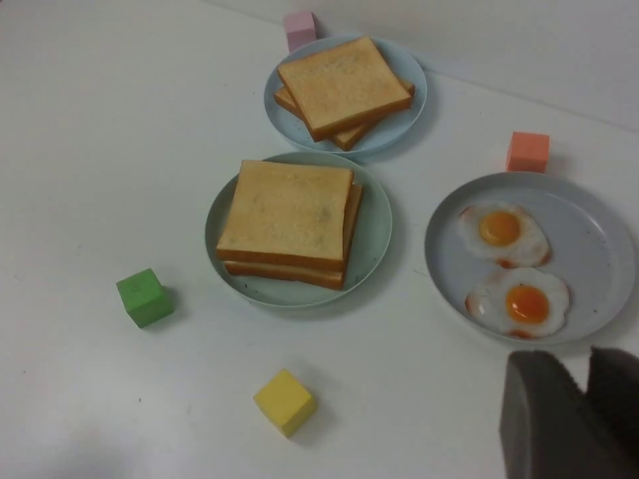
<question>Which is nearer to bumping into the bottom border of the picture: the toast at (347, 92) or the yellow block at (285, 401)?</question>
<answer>The yellow block.</answer>
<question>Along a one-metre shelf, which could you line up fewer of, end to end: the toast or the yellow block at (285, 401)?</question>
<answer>The toast.</answer>
